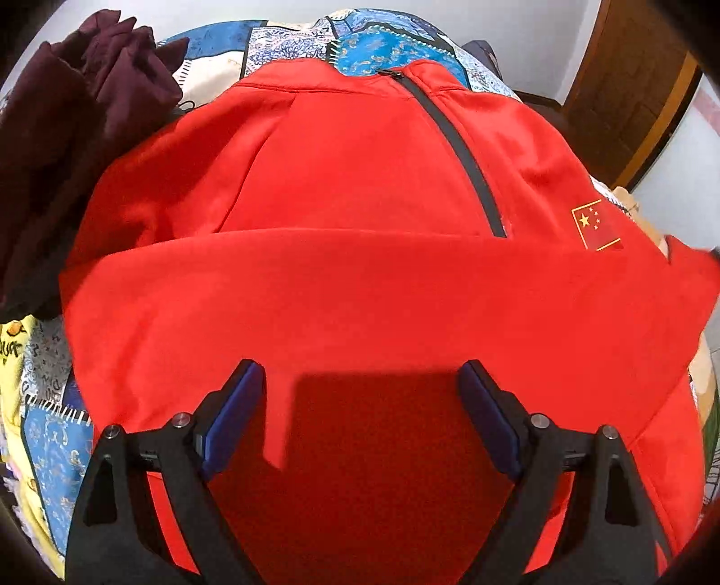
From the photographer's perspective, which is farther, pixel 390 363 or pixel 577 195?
pixel 577 195

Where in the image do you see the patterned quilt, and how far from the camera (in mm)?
(392, 54), 285 mm

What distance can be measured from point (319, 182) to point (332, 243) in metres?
0.04

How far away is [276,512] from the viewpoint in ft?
0.25

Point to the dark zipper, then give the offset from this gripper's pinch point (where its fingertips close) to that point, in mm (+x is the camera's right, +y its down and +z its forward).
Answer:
(468,162), offset (64, -110, 12)

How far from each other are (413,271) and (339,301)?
34mm

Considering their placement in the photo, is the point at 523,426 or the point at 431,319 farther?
the point at 431,319

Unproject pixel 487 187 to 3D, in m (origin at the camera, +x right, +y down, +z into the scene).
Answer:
(0.073, -0.060, 0.140)

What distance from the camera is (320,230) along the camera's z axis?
0.12 m

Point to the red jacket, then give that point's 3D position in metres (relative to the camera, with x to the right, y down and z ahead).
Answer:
(360, 288), at (0.000, -0.001, 0.114)

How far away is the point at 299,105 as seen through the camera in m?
0.15

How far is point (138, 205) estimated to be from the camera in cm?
11.1

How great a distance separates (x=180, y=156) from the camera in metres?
0.12

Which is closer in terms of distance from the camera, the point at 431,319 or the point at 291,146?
the point at 431,319

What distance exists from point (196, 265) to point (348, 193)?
0.08 metres

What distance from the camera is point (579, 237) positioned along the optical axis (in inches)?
5.78

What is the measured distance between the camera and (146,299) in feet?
0.34

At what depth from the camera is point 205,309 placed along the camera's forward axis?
0.348ft

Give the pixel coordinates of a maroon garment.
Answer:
(68, 135)

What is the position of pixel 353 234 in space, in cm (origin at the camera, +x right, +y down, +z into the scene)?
(-0.3, -2.5, 12.1)

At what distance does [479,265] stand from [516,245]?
27 mm
